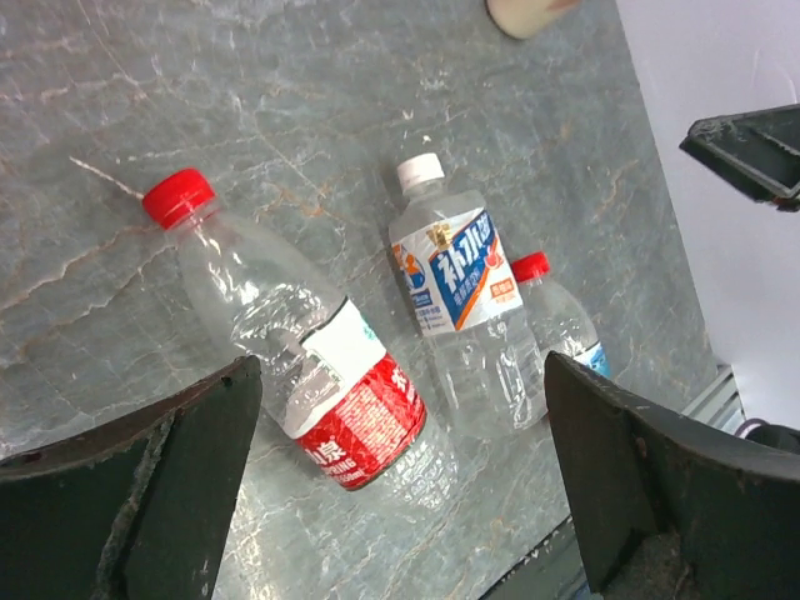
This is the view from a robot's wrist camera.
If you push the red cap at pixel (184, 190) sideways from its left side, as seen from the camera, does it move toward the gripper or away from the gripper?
toward the gripper
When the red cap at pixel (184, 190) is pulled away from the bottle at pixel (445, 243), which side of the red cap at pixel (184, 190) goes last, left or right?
right
